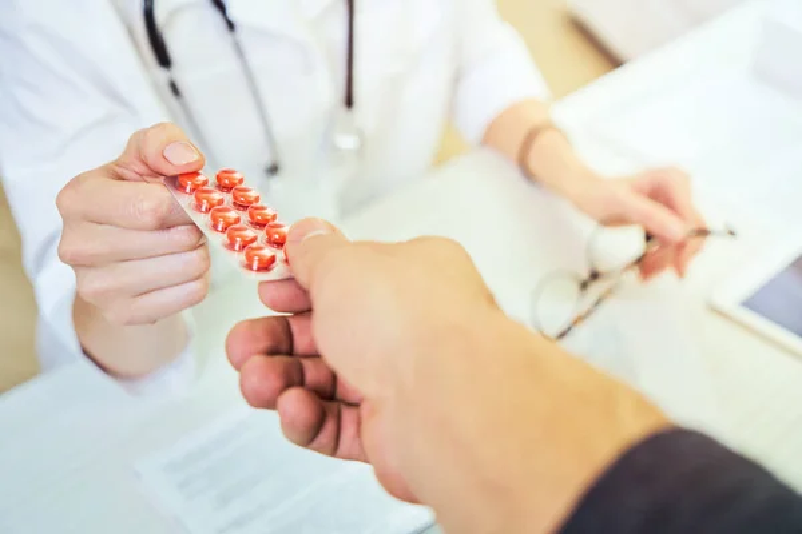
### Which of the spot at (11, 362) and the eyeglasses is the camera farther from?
spot at (11, 362)

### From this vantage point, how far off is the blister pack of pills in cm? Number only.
42.9

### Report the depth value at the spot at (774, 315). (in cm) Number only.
55.2

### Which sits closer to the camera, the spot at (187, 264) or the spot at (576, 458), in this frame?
spot at (576, 458)

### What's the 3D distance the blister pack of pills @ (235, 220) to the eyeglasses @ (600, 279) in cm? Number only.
25.9

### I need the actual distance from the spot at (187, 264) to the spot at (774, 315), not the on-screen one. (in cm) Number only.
35.3

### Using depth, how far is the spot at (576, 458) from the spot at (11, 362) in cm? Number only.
62.0

